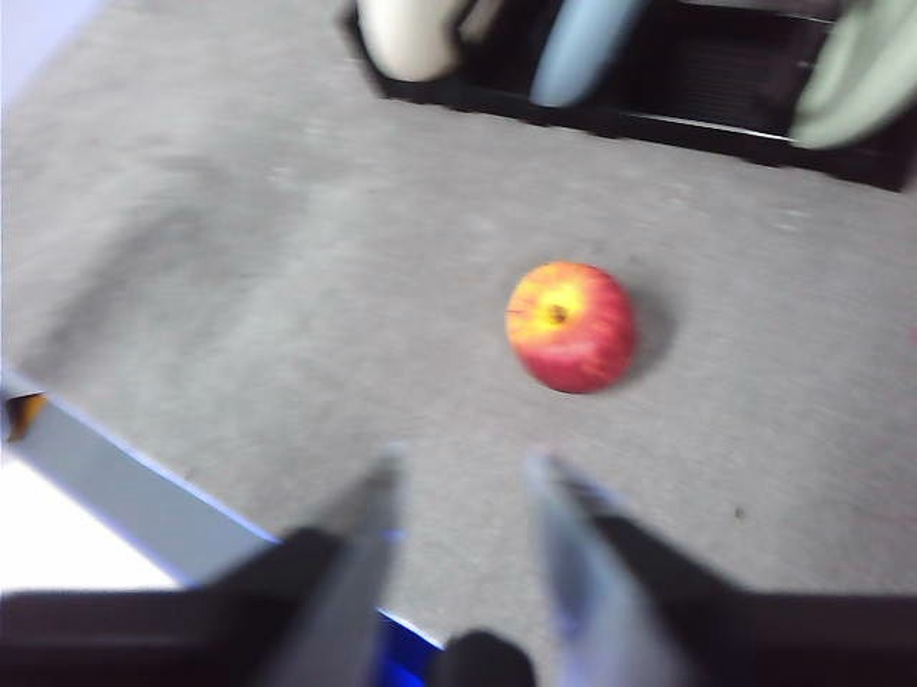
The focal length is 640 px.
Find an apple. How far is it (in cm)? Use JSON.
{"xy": [570, 332], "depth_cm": 33.5}
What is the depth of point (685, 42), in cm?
47.0
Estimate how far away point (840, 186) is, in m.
0.39
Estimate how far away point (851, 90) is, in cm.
32.4
